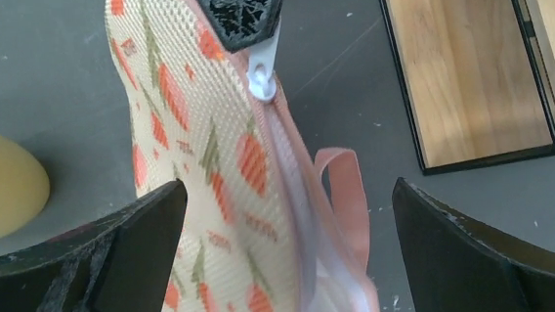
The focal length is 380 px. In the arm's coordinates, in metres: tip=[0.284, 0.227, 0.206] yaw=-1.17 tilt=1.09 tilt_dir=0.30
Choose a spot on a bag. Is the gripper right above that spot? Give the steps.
Bag: pixel (252, 233)
Spot straight below the gripper: (289, 191)
Error right in the image ≈ -0.014 m
Error up in the image ≈ -0.016 m
Image right, in the arm's axes = (cos(yaw), sin(yaw)) = (cos(-1.17), sin(-1.17)) = (0.390, -0.921)
Image up, in the arm's axes = (-sin(yaw), cos(yaw)) = (0.921, 0.390)
Move = error right × image right + error up × image up = -0.014 × (0.390, -0.921) + (-0.016) × (0.921, 0.390) = (-0.020, 0.007) m
Goal = tip + move = (0.284, 0.227) + (-0.020, 0.007) = (0.264, 0.234) m
Length of the move = √((-0.020)² + 0.007²) = 0.021 m
Lined up (within 0.02 m)? 0.021 ≥ 0.02, so no
